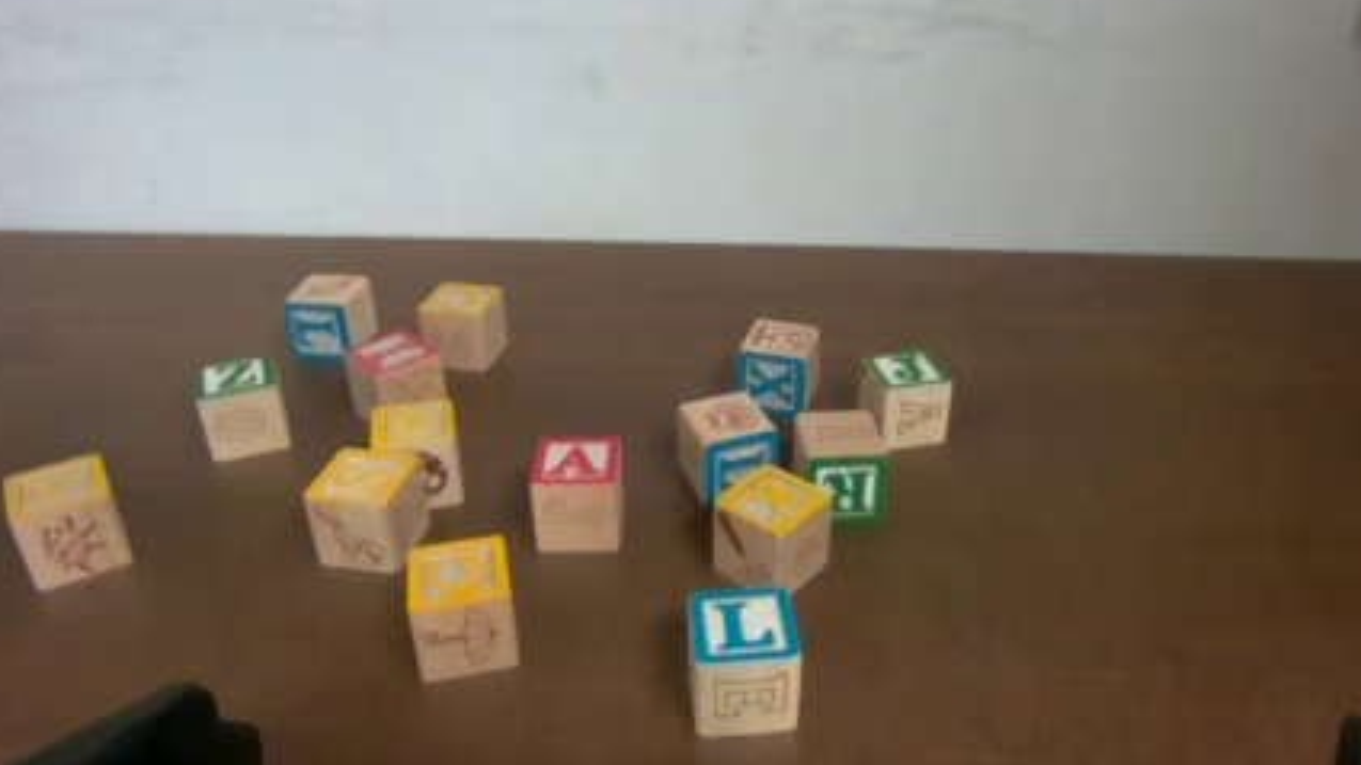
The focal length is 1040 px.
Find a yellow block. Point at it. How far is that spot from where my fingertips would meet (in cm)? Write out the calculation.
Where the fingertips would meet: at (734, 749), depth ≈ 9.5 cm
Yellow block: at (459, 574), depth ≈ 32.2 cm
Forward = object depth - fingertip depth = 32.2 - 9.5 = 22.7 cm
Right of the fingertips ≈ -8.6 cm
Down from the fingertips ≈ 2.9 cm
Total distance = sqrt(forward^2 + right^2 + down^2) = sqrt(22.7^2 + (-8.6)^2 + 2.9^2) = 24.4 cm
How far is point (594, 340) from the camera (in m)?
0.526
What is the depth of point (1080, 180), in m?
0.616
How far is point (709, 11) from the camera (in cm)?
57.4
